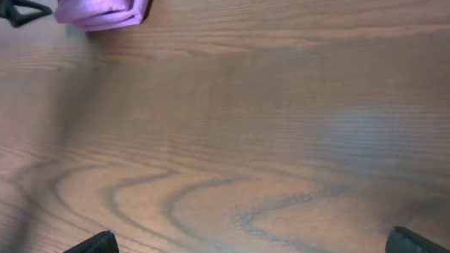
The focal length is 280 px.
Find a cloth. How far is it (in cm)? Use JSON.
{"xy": [96, 14], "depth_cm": 47.9}
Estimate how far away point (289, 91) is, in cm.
32.7
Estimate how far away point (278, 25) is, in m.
0.375
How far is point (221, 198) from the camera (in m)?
0.302
